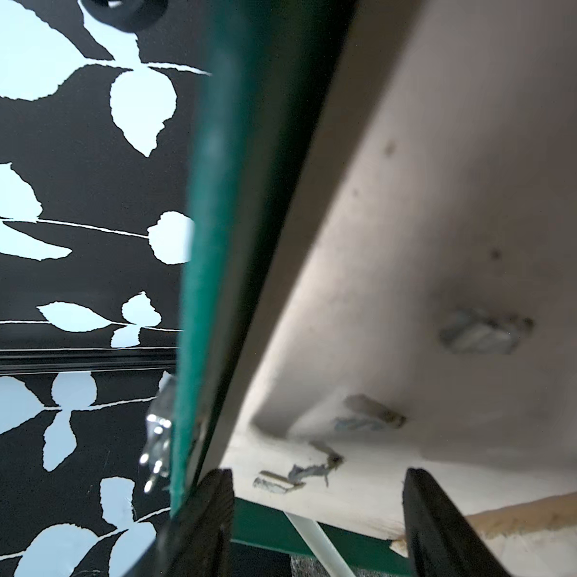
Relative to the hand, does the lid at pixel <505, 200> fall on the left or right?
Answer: right
